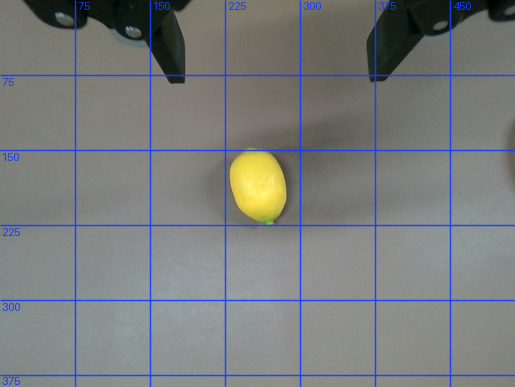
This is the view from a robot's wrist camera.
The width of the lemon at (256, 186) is 6.3 centimetres.
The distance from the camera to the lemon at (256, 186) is 33.7 centimetres.
